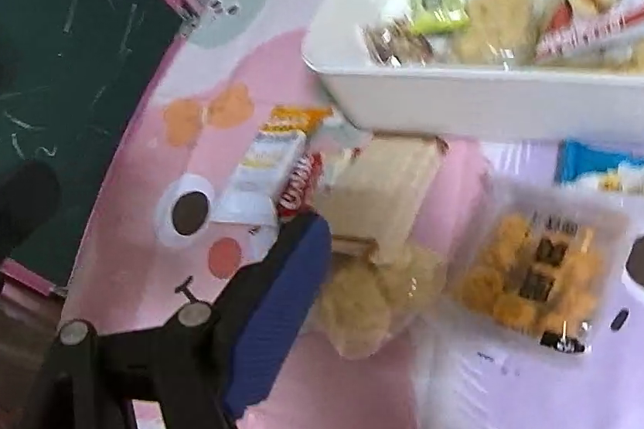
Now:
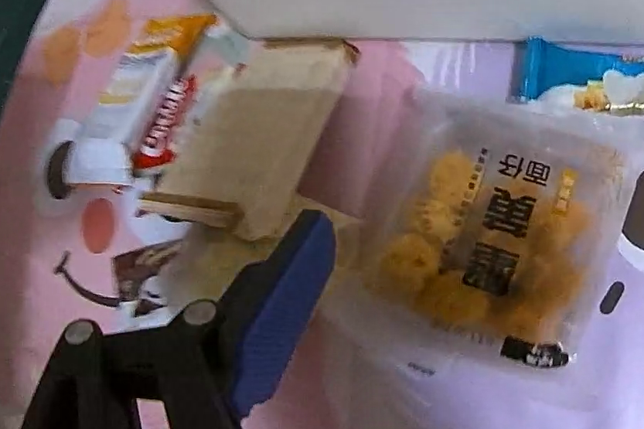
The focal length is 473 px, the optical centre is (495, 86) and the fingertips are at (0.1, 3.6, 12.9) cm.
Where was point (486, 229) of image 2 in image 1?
[534, 263]
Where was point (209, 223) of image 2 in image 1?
[347, 253]
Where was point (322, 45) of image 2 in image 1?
[420, 139]
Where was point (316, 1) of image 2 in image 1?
[418, 110]
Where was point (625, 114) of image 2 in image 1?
[633, 194]
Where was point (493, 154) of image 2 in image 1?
[541, 217]
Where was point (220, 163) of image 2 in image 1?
[353, 215]
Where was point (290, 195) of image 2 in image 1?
[405, 238]
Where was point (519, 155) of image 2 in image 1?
[558, 218]
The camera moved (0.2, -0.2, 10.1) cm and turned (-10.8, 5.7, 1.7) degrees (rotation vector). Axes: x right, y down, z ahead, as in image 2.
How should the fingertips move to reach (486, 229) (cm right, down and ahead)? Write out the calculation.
In image 1: (534, 263)
Lens distortion: too large to triangulate
Estimated depth ≈ 16.1 cm
Right of the camera = (x - centre x) * depth / focal length = (486 - 495) * 16.1 / 473 = -0.3 cm
Down from the camera = (y - centre y) * depth / focal length = (229 - 86) * 16.1 / 473 = 4.9 cm
Offset = (right, down, depth) - fingertips = (-0.3, 4.9, 16.1) - (0.1, 3.6, 12.9) = (-0.4, 1.3, 3.2) cm
If I closed now, would that point be between the fingertips? no
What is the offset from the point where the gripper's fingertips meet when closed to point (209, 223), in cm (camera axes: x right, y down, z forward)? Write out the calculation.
In image 1: (347, 253)
Lens distortion: too large to triangulate
Estimated depth ≈ 14.8 cm
Right of the camera ≈ -10.7 cm
Down from the camera ≈ 5.1 cm
Offset = (right, down, depth) - fingertips = (-10.7, 5.1, 14.8) - (0.1, 3.6, 12.9) = (-10.8, 1.5, 1.9) cm
If I closed now, would that point be between the fingertips? no
